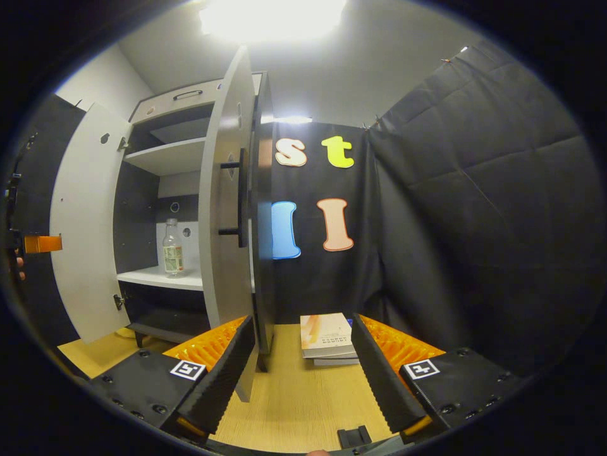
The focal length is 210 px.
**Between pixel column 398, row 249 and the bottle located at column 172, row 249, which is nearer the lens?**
The bottle located at column 172, row 249

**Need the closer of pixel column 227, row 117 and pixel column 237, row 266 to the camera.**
Pixel column 227, row 117

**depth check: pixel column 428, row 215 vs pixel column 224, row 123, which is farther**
Pixel column 428, row 215

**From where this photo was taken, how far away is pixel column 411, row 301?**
30.9 in

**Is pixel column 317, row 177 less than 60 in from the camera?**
Yes

